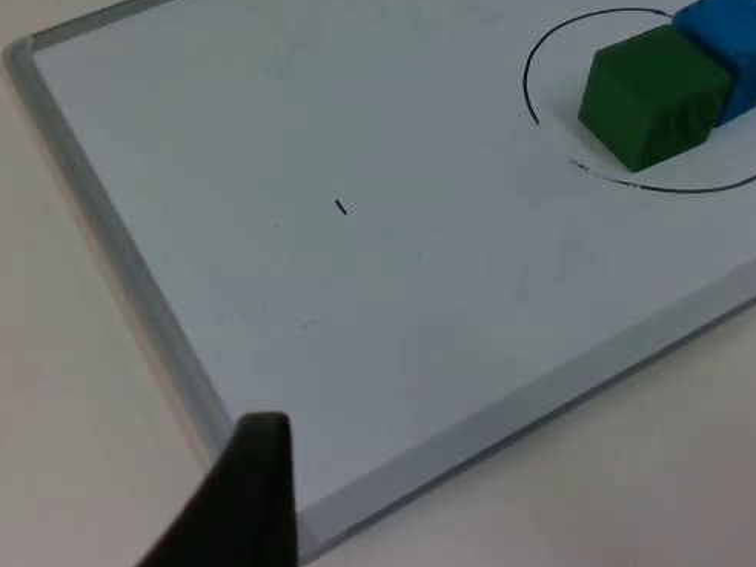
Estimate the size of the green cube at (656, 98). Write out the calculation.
Physical size: about 7.3 cm
Edge pixels: (608, 48), (699, 143)
Size in pixels = sqrt((699 - 608)^2 + (143 - 48)^2) = 132 px
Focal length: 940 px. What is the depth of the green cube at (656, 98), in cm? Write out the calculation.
Distance from the camera = focal length * physical size / size in pixels = 940 * 7.3 / 132 = 52.0 cm
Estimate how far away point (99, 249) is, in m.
0.502
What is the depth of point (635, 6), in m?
0.603
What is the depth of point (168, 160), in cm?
54.0
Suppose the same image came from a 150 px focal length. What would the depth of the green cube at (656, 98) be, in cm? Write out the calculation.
Distance from the camera = focal length * physical size / size in pixels = 150 * 7.3 / 132 = 8.3 cm
